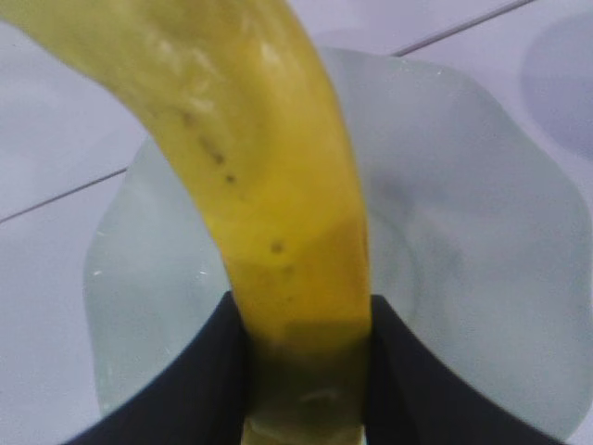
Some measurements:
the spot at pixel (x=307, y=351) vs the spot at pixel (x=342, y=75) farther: The spot at pixel (x=342, y=75).
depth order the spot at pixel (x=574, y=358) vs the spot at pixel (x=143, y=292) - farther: The spot at pixel (x=143, y=292).
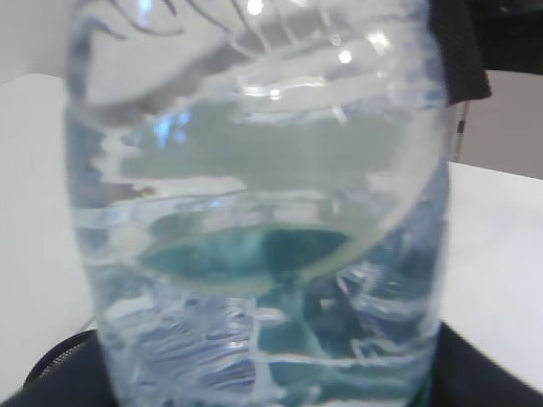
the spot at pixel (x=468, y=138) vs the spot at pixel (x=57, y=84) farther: The spot at pixel (x=468, y=138).
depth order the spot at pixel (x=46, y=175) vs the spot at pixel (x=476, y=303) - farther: The spot at pixel (x=46, y=175).
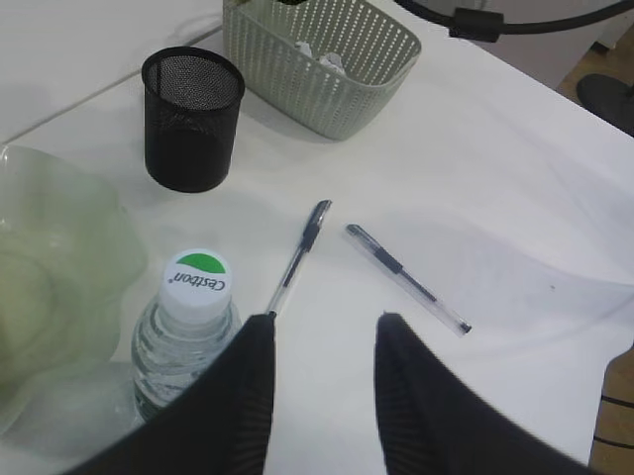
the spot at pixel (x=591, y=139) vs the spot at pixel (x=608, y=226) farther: The spot at pixel (x=591, y=139).
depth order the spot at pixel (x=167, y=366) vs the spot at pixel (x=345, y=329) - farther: The spot at pixel (x=345, y=329).
